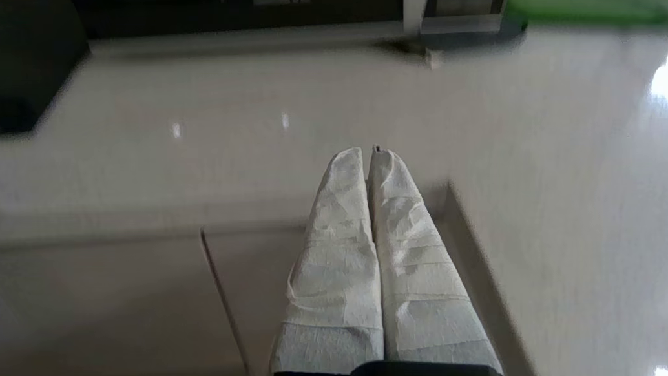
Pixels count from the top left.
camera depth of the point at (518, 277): 28.0 centimeters.
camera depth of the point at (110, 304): 39.6 centimeters.
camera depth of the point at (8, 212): 34.1 centimeters.
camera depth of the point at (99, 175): 36.8 centimeters.
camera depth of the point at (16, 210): 34.2 centimeters.
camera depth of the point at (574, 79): 45.6 centimeters.
